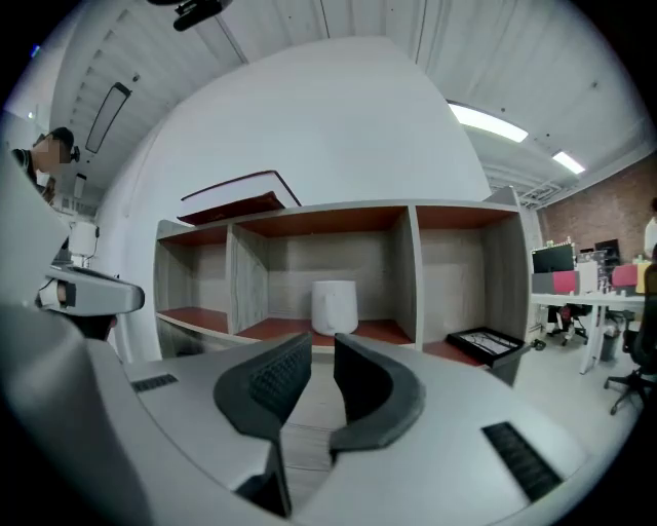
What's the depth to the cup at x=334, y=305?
24 centimetres

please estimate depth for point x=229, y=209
22 centimetres

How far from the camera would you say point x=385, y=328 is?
27 centimetres

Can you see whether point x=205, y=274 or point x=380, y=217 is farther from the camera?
point x=205, y=274

